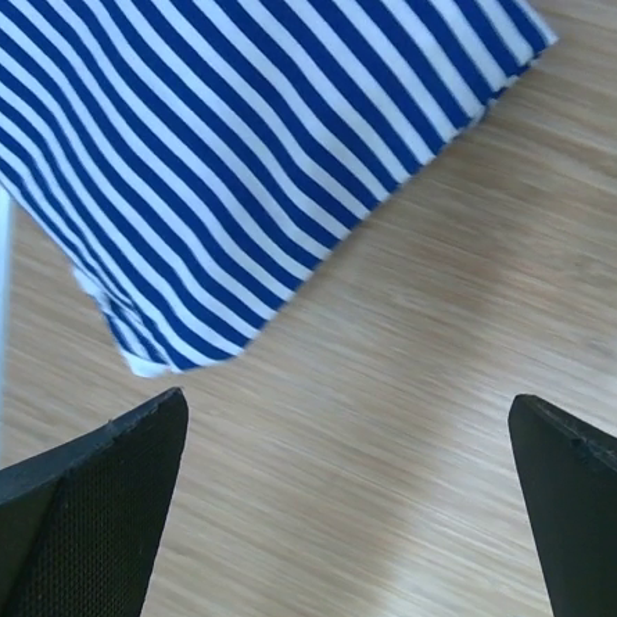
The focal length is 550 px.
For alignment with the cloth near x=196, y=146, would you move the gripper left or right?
Left
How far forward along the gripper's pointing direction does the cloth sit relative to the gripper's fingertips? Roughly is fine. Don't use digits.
Eight centimetres
